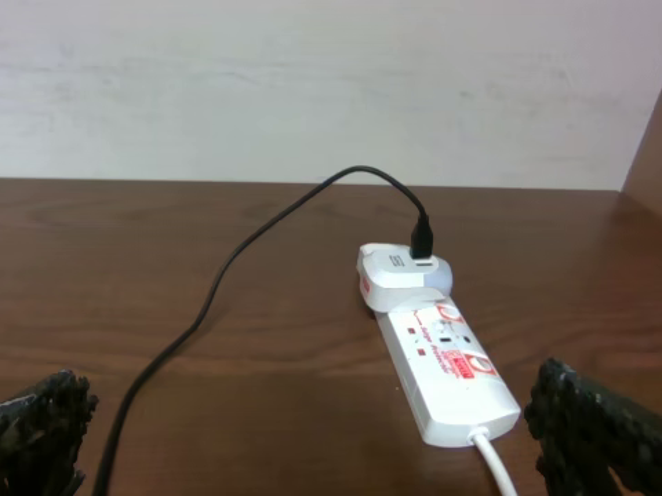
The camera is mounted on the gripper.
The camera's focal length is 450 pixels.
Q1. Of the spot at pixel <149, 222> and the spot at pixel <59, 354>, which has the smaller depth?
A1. the spot at pixel <59, 354>

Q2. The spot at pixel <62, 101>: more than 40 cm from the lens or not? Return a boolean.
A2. true

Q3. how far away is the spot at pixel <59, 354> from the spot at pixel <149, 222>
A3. approx. 20.8 cm

